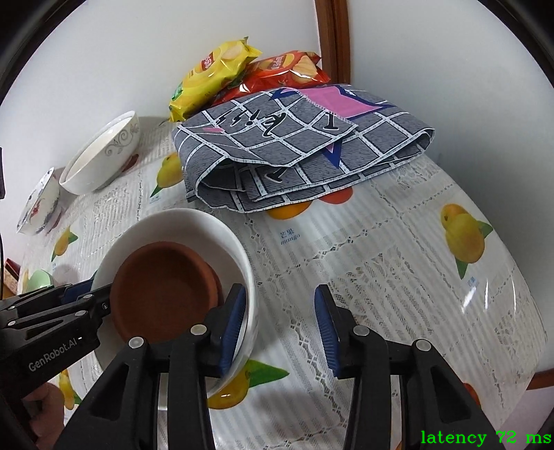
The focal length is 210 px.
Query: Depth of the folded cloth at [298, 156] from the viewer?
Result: 0.181 meters
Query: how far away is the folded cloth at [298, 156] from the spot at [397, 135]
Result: 0.104 meters
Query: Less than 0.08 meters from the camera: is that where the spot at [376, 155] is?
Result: No
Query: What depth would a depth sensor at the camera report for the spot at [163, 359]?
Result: 0.061 meters
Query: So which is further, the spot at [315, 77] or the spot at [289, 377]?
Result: The spot at [315, 77]
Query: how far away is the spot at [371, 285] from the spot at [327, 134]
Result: 0.148 meters
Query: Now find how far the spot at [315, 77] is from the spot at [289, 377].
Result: 0.354 meters
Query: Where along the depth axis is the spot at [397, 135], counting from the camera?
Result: 0.172 meters
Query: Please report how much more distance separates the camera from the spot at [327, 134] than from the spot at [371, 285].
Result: 0.051 meters
